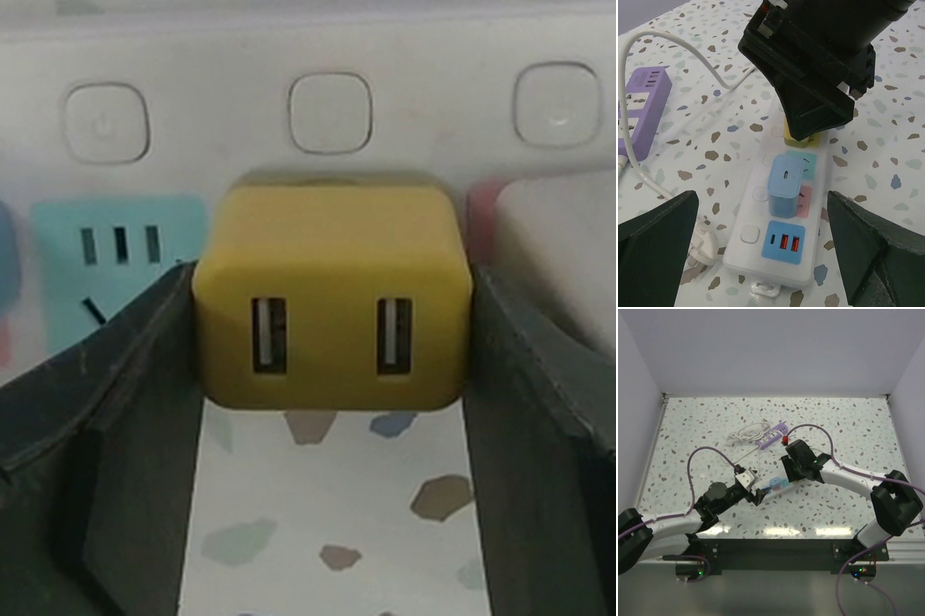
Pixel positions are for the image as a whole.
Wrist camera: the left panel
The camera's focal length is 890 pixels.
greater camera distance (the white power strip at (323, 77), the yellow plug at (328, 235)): the white power strip
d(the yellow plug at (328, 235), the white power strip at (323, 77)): 3.8 centimeters
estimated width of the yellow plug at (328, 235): 4.0 centimeters
